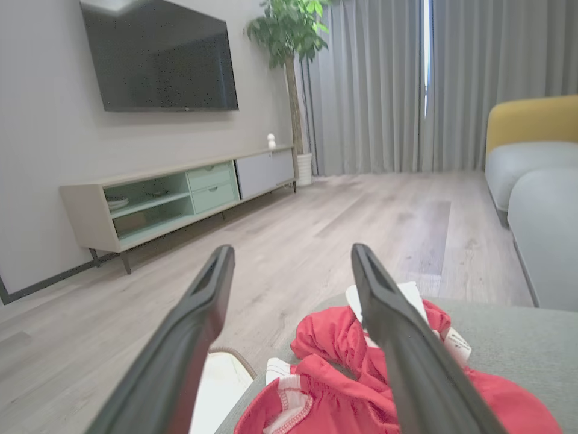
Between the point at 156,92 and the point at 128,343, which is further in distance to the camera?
the point at 156,92

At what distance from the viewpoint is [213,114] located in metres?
2.529

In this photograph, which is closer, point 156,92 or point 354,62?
point 156,92

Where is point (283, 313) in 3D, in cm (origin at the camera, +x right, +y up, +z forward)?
(-2.1, -36.4, 109.1)

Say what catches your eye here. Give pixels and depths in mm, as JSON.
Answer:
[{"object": "TV cabinet", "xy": [176, 195], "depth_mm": 1866}, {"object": "garment", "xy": [327, 374], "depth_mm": 238}]

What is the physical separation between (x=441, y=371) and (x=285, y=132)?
11.924 ft

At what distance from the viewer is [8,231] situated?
4.598 ft

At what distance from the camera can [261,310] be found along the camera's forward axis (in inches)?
44.23

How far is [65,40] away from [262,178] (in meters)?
1.530

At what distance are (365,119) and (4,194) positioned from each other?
3.390 m

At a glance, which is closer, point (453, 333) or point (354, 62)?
point (453, 333)

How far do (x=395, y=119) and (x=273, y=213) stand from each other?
202.9 centimetres

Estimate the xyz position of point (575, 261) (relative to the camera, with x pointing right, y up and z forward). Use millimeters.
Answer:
(618, -95, 602)

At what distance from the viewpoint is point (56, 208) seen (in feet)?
5.174

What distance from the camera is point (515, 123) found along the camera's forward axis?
7.451 ft

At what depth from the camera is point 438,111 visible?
10.600 feet

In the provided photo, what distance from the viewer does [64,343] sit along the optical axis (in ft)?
3.398

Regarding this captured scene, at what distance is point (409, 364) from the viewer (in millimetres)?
64
